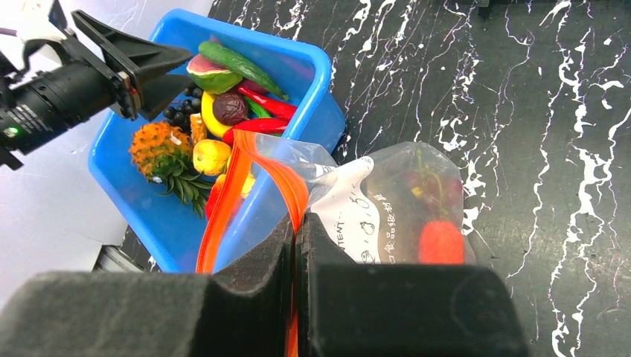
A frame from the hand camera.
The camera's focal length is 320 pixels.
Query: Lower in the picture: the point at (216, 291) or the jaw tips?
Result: The point at (216, 291).
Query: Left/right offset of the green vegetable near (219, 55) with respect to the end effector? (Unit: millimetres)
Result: Left: 127 millimetres.
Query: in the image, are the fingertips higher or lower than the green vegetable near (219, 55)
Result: Lower.
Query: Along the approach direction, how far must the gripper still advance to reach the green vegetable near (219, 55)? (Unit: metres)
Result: 0.366 metres.
